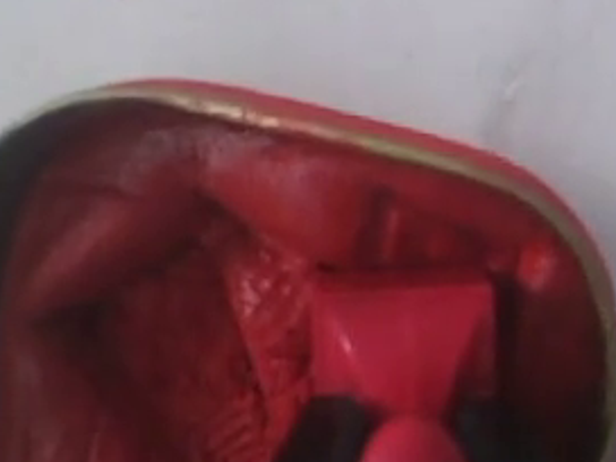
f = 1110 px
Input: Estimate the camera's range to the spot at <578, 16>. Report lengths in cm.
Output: I'd say 17.1 cm.
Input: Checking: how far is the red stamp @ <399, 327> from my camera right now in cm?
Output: Its depth is about 11.5 cm.
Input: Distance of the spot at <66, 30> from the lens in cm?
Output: Roughly 17.1 cm from the viewpoint.
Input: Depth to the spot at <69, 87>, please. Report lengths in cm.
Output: I'd estimate 17.0 cm.
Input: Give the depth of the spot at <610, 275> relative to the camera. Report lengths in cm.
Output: 17.1 cm from the camera.
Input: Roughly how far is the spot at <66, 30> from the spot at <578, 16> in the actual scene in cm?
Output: Straight line: 7.8 cm.
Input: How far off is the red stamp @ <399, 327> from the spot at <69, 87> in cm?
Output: Roughly 7.8 cm.
